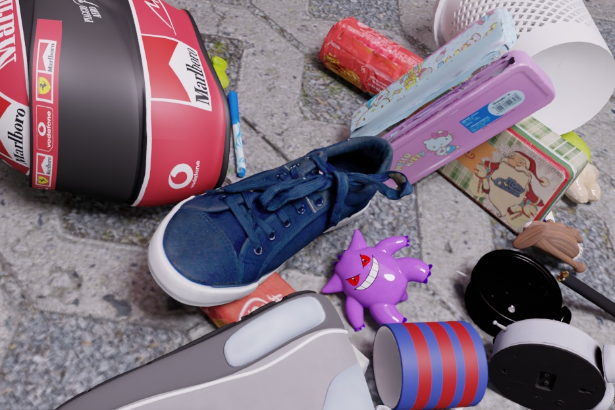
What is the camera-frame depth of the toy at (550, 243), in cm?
65.3
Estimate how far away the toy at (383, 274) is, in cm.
59.7
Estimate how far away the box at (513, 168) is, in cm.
70.3
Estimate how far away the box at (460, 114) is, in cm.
66.2
